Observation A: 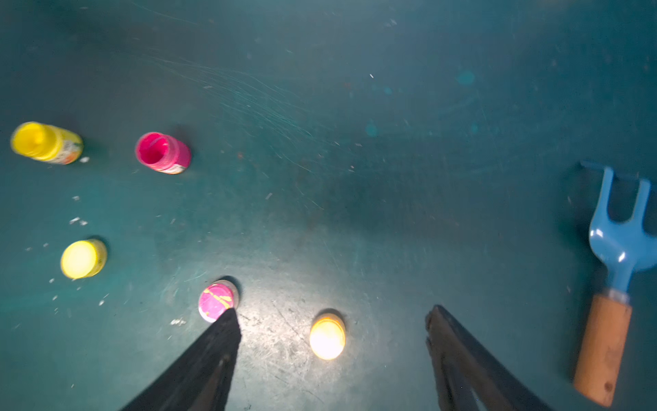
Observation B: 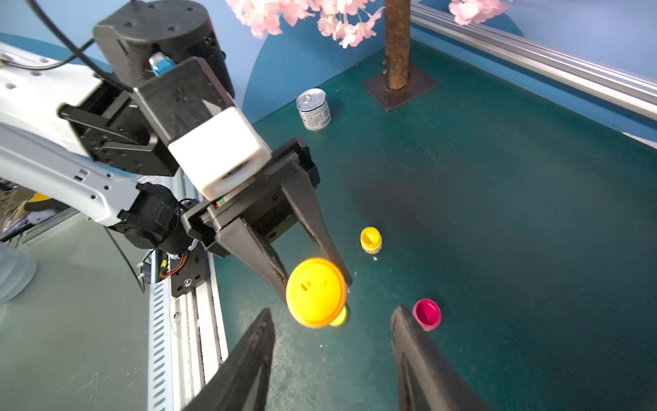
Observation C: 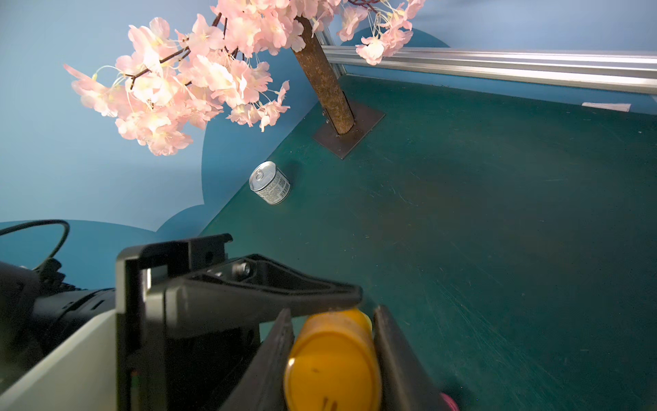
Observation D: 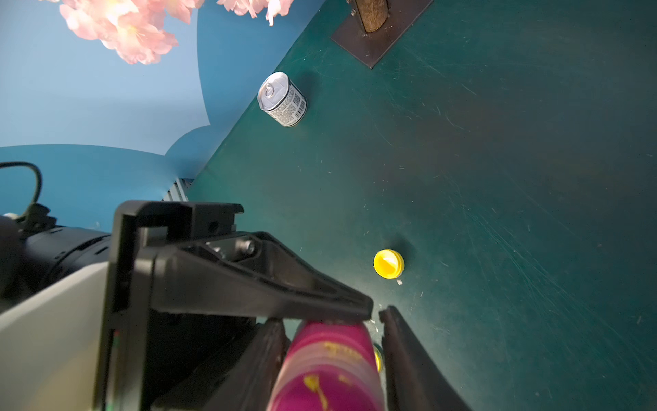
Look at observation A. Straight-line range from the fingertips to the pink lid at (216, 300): 16.9 centimeters.
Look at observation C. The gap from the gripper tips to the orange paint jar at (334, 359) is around 2.5 centimeters.
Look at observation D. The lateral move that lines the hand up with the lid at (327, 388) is 0.1 centimeters to the left.
